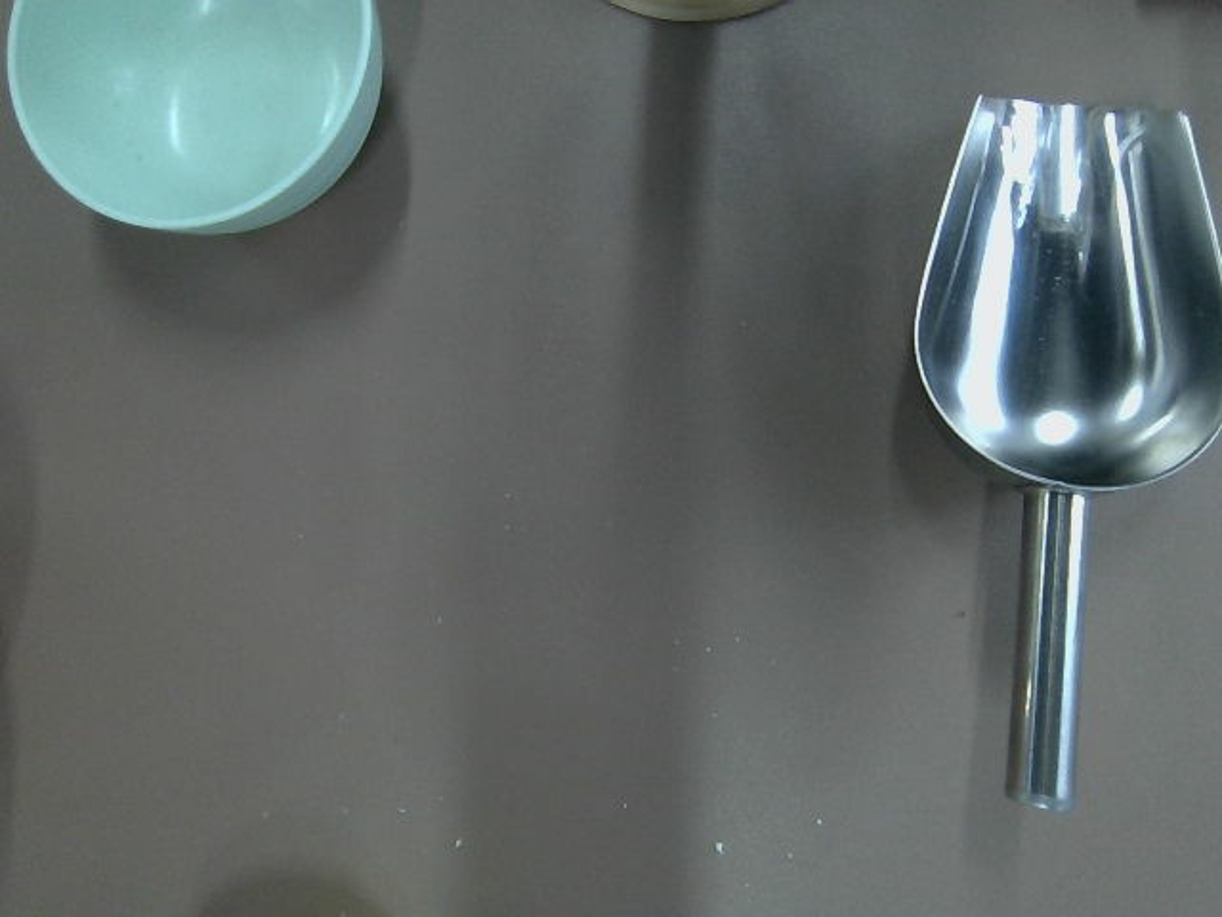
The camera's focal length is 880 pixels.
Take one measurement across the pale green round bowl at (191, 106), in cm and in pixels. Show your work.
Physical span ≈ 12.4 cm
Edge pixels: (16, 117), (375, 117)
Span in the image = 375 - 16 = 359 px
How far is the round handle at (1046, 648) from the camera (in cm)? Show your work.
Physical span ≈ 9.3 cm
Edge pixels: (1039, 806), (1054, 491)
Span in the image = sqrt((1054 - 1039)^2 + (806 - 491)^2) = 315 px
Distance = focal length * physical span / span in the image = 880 * 9.3 / 315 = 26.0 cm
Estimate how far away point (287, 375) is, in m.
0.352
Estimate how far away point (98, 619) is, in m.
0.356
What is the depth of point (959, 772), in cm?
31.2
